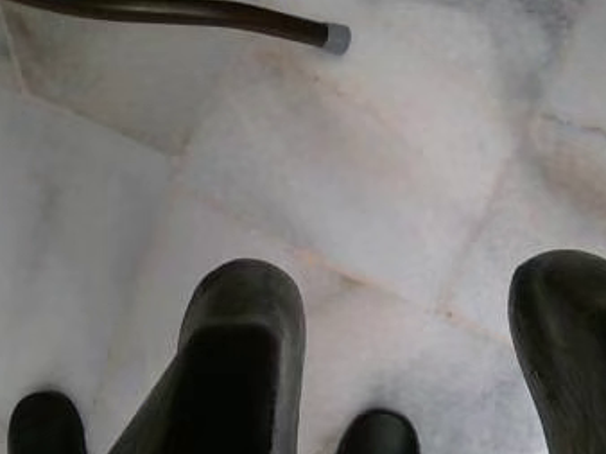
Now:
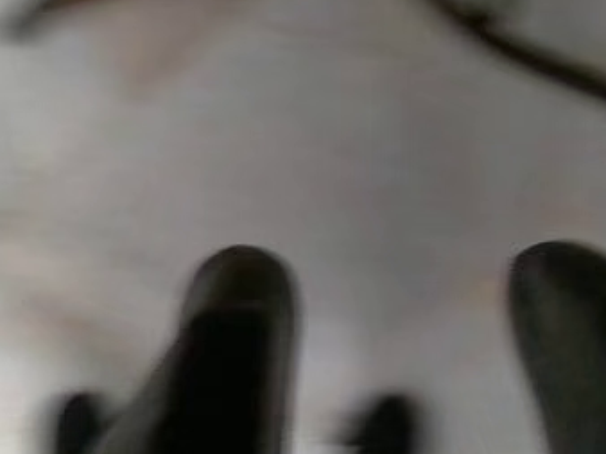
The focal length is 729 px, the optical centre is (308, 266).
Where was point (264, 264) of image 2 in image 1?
on the gripper
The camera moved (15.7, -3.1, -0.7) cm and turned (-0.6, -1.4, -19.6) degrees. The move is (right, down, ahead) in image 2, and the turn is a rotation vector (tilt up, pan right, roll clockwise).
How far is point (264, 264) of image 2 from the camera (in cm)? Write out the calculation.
Match in image 1: it moves with the camera, so can't triangulate
Depth by eye: about 8.7 cm
